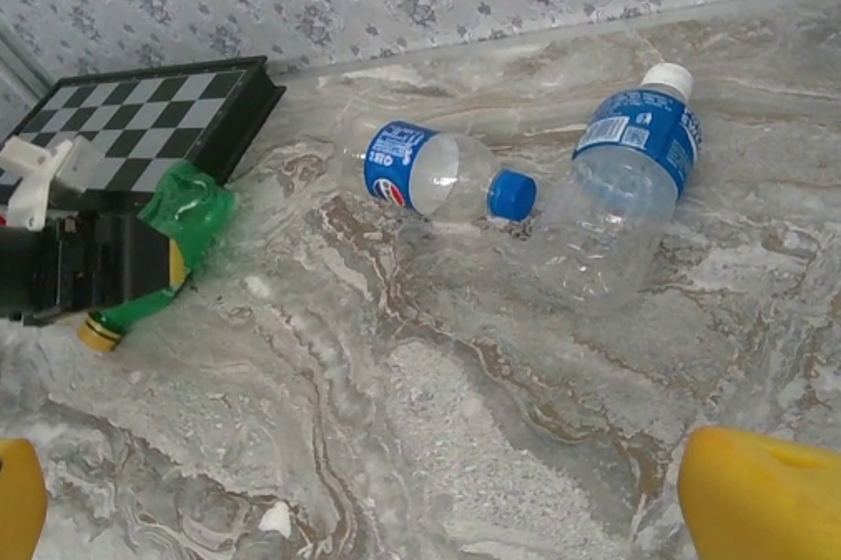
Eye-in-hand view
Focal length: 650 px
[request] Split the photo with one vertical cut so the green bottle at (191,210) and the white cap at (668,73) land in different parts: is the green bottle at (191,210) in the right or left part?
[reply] Left
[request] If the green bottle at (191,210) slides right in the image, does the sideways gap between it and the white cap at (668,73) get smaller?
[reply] Yes
